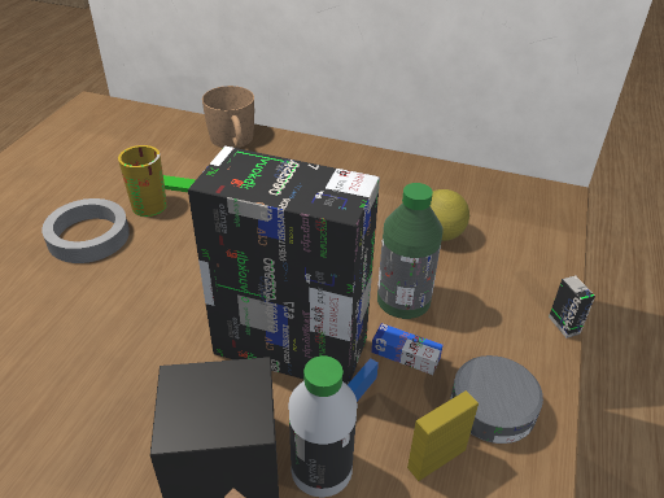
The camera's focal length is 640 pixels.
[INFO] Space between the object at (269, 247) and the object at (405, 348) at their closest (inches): 0.4in
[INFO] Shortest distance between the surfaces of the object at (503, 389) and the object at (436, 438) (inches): 0.5in
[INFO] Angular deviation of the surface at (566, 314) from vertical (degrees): 0 deg
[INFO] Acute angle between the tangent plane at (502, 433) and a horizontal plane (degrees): 90 deg
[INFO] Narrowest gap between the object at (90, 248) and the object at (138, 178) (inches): 0.7in
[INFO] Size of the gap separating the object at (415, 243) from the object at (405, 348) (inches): 1.4in
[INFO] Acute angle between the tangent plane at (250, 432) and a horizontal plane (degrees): 0 deg
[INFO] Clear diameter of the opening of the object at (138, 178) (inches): 1.8in
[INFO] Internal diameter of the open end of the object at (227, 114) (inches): 3.0in
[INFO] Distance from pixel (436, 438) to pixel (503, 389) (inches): 4.2in
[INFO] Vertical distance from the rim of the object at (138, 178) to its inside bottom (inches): 3.1in
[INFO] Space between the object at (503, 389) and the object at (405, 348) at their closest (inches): 1.0in
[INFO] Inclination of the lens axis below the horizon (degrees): 41 deg
